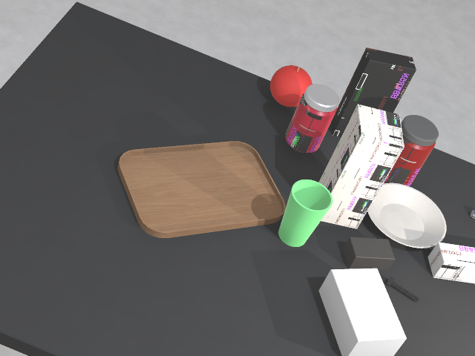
[INFO] farther object (the cup at (301, 216) | the box at (374, 85)): The box
[INFO] farther object (point (356, 295) | point (307, 104)): Point (307, 104)
[INFO] farther object (the tray at (200, 188) | point (10, 1)): Point (10, 1)
[INFO] farther object (point (335, 293) | point (411, 101)): Point (411, 101)
[INFO] farther object (point (429, 229) | point (439, 146)): Point (439, 146)
[INFO] 3D dist the box at (374, 85) to the cup at (301, 216): 32 centimetres
